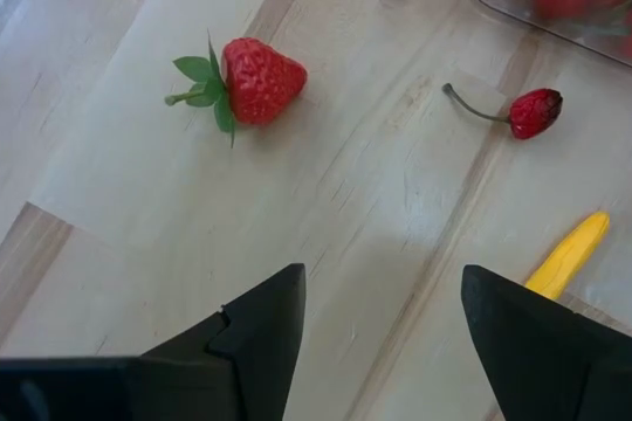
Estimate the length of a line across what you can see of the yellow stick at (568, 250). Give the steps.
Actual size: about 1.4 cm
Edges: (558, 243), (585, 263)
Apparent size = sqrt((585 - 558)^2 + (263 - 243)^2) = 34 px
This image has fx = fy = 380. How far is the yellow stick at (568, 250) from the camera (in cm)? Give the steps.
Depth = focal length * actual size / apparent size = 380 * 1.4 / 34 = 15.6 cm
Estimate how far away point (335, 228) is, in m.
0.166
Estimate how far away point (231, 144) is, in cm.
16.4
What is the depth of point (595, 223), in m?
0.166
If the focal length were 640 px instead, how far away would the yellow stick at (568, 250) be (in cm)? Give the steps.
Depth = focal length * actual size / apparent size = 640 * 1.4 / 34 = 26.4 cm
